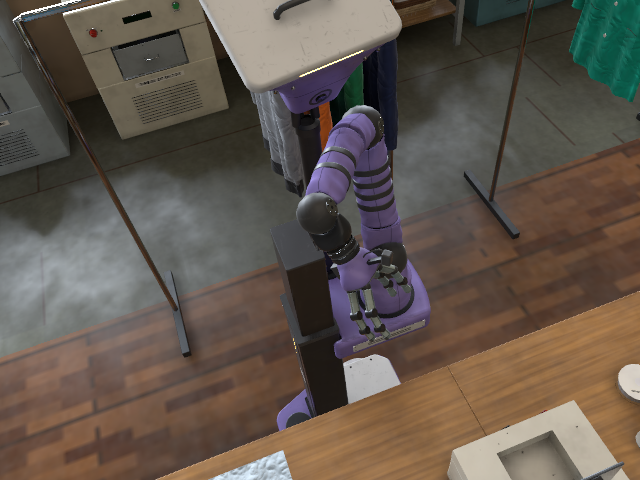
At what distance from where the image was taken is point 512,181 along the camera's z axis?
121.19 inches

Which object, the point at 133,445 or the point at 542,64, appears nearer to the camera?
the point at 133,445

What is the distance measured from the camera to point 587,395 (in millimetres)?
1431

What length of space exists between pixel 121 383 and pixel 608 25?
8.550 ft

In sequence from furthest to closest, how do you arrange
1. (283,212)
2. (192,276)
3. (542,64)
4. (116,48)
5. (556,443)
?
(542,64) → (116,48) → (283,212) → (192,276) → (556,443)

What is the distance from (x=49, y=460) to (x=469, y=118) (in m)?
2.849

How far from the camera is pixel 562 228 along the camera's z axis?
9.337ft

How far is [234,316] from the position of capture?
8.856 feet

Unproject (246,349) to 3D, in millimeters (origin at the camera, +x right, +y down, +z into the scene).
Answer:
(-337, 502, 2580)

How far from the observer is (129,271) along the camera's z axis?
293.3cm

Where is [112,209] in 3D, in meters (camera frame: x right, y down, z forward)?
(-1.193, -0.175, 3.234)

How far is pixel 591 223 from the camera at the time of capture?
2.849m

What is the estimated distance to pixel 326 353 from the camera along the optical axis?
1567mm

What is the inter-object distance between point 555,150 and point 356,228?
49.22 inches

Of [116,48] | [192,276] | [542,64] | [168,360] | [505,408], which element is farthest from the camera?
[542,64]

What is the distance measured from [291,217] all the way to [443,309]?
966 mm

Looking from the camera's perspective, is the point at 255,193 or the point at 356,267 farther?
the point at 255,193

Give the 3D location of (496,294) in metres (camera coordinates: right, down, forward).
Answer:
(0.828, 0.256, 2.639)

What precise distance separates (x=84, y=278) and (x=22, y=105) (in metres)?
1.125

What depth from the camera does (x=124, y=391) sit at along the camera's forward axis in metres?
2.505

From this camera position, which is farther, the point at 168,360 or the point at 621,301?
the point at 168,360

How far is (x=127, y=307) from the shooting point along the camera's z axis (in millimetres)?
2790

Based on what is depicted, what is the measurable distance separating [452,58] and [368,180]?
9.464 feet
